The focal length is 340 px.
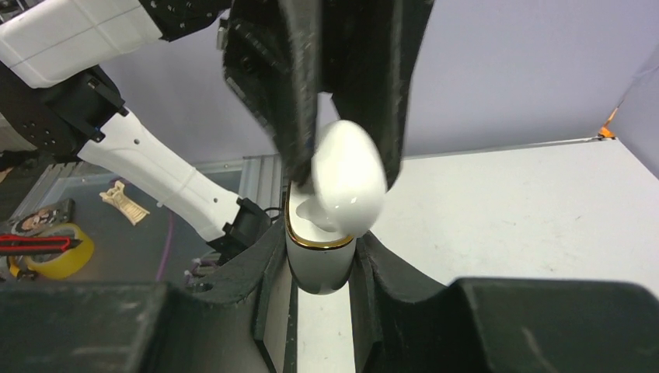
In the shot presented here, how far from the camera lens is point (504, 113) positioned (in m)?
0.73

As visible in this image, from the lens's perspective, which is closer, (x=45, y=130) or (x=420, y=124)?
(x=45, y=130)

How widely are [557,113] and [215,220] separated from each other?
752mm

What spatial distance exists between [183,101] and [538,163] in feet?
2.43

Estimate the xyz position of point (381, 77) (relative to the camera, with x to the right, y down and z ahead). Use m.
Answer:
(0.020, -0.041, 0.126)

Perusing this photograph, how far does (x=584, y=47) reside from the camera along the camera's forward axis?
0.63 m

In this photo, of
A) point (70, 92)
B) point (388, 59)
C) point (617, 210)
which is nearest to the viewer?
point (388, 59)

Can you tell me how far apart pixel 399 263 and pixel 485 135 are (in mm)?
777

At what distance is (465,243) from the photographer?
1.938 ft

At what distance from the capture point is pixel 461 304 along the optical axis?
34 millimetres

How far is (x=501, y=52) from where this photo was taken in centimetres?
62.8

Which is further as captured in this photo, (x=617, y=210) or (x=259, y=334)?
(x=617, y=210)

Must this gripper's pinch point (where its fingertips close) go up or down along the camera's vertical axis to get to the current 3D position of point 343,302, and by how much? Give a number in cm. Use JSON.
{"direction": "down", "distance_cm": 16.8}

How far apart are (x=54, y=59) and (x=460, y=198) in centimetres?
63.7

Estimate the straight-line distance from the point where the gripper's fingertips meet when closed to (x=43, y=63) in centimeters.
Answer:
32.5

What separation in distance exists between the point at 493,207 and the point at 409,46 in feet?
1.96

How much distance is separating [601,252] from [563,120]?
0.34 metres

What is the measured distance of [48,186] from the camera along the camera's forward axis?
78.4cm

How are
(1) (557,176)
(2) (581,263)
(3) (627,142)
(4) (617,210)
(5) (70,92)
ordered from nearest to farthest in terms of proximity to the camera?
1. (5) (70,92)
2. (2) (581,263)
3. (4) (617,210)
4. (1) (557,176)
5. (3) (627,142)

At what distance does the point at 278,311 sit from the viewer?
0.09 metres

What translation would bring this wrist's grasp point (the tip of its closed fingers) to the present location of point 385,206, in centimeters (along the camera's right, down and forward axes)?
(11.9, 2.2, 51.6)

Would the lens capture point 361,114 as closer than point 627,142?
Yes

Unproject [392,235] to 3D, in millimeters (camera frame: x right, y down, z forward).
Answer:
(120, 90, 618)

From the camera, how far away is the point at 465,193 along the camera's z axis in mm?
668

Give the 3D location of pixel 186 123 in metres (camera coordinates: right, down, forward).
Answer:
(-0.297, -0.131, 0.709)

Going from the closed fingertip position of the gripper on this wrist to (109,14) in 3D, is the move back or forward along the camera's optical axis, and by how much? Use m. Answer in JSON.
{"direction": "forward", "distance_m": 0.105}

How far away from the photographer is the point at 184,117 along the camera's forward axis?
695mm
